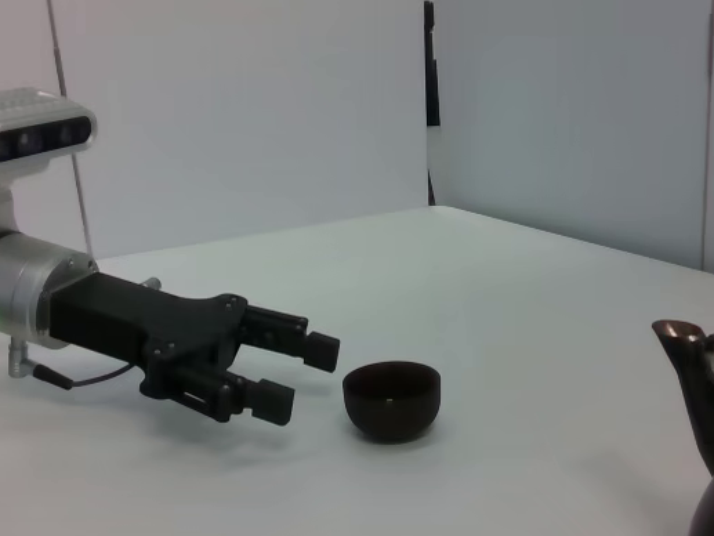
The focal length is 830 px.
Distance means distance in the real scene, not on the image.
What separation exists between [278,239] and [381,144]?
0.171 meters

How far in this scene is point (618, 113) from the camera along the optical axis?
745mm

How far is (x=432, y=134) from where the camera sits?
3.315ft

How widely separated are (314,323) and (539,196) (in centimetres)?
35.5

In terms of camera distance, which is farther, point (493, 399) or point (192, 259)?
point (192, 259)

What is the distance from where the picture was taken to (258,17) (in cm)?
85.9

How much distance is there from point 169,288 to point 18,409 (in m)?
0.248

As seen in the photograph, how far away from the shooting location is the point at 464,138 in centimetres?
96.6

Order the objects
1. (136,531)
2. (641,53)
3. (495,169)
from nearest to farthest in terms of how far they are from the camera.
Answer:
(136,531)
(641,53)
(495,169)

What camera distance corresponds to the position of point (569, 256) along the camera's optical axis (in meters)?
0.760

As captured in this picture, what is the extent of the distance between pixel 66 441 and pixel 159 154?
451 millimetres

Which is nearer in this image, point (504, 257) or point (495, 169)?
point (504, 257)

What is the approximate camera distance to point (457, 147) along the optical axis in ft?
3.219

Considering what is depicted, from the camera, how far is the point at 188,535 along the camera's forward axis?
35.6 cm

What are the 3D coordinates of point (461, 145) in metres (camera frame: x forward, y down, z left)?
(0.976, -0.142, -0.122)

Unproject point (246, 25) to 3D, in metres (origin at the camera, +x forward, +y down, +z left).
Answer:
(0.856, -0.246, 0.112)

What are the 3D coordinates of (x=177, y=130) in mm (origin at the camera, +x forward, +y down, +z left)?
(850, -139, 181)

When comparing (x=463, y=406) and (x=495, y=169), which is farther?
(x=495, y=169)

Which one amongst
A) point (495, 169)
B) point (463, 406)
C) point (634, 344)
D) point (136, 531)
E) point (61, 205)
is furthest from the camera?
point (495, 169)

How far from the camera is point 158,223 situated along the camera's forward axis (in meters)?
0.866

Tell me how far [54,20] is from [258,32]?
19.7cm

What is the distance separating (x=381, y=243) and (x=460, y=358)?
0.330 metres

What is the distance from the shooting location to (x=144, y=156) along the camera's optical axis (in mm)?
842
